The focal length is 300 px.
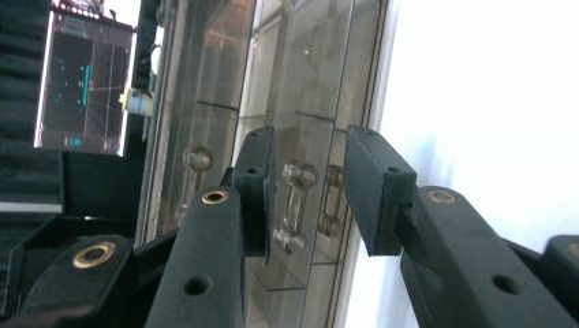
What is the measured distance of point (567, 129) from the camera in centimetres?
8.6

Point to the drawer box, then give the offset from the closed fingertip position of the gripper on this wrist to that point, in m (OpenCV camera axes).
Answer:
(301, 82), offset (0.001, -0.034, 0.032)

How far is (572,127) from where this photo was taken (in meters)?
0.09

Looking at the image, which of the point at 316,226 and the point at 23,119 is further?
the point at 23,119

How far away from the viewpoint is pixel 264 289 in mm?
145

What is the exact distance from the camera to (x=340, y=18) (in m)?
0.15

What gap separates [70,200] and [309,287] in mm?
1628

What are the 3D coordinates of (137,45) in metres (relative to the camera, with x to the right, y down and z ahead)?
(-0.728, -0.566, 1.407)

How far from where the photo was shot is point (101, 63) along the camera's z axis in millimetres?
1317

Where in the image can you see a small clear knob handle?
[294,205]

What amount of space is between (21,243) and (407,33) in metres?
1.35

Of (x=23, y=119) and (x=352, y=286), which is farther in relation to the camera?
(x=23, y=119)

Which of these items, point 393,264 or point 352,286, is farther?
point 352,286

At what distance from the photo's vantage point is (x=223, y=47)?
4.97 inches

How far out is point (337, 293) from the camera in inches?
6.58

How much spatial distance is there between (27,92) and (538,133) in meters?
1.92

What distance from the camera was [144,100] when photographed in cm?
105.7

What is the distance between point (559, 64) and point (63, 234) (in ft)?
5.41

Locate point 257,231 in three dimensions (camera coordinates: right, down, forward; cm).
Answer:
(-0.9, 1.9, 8.2)
